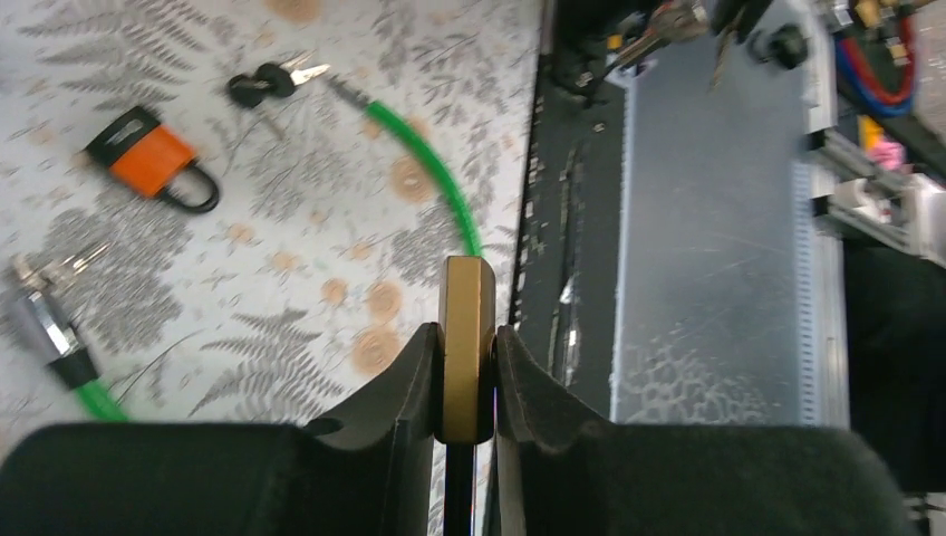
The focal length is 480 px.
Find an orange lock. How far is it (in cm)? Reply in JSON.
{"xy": [136, 147], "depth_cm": 29.5}
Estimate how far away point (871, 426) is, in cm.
74.2
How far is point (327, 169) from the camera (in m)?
0.374
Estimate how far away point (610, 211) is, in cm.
51.2
